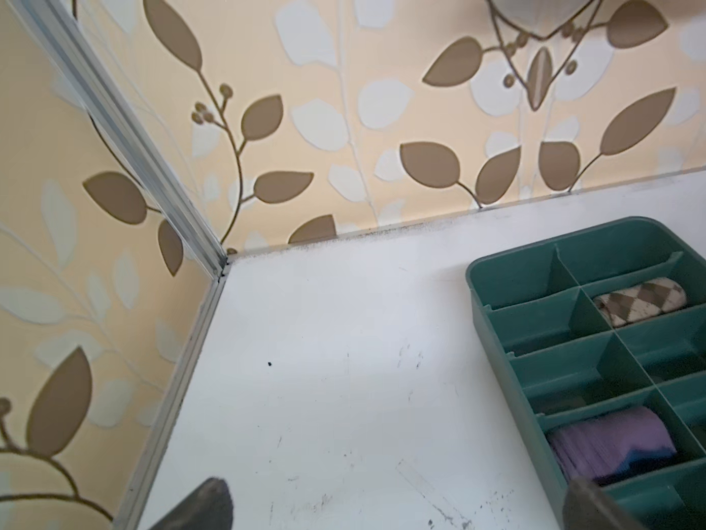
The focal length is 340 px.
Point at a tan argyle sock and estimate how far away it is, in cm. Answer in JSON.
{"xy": [641, 305], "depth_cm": 36.1}
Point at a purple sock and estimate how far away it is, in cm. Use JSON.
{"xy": [612, 438], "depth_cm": 28.0}
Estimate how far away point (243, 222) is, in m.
0.621
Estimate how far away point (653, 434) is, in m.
0.277
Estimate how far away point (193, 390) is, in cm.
45.8
